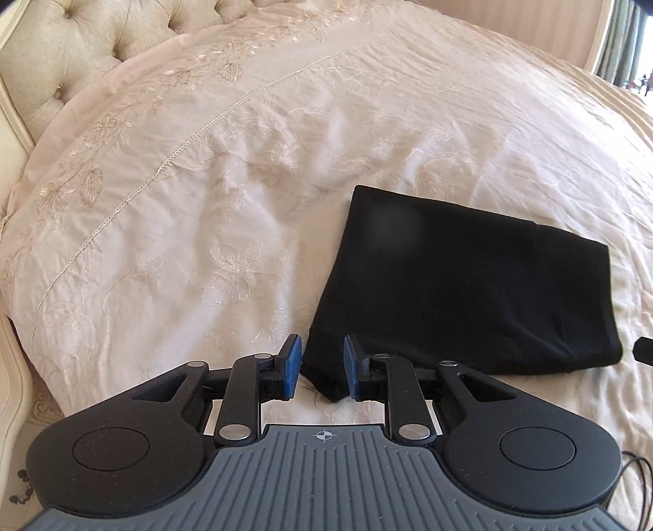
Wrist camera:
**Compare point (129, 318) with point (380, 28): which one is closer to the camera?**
That would be point (129, 318).

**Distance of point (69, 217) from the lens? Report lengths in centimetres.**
Maybe 28.1 cm.

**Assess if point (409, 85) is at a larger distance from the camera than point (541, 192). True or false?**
True

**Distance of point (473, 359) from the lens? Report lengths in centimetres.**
Estimated at 22.7 cm.

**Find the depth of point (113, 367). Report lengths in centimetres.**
It's roughly 21.3 cm from the lens.

